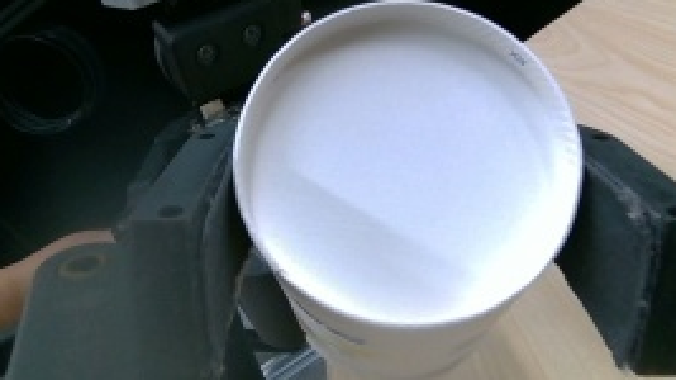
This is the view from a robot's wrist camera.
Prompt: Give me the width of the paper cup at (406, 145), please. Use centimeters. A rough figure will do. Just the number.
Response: 5

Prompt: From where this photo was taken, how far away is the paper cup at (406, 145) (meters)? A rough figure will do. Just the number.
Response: 0.09

